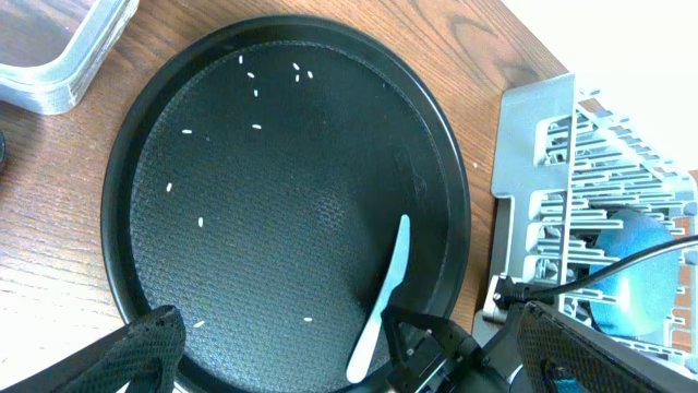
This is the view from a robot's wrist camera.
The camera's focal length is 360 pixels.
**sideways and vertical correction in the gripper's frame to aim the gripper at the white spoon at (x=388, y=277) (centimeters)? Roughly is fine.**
4 centimetres right / 17 centimetres down

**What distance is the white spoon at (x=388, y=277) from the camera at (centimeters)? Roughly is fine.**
About 37 centimetres

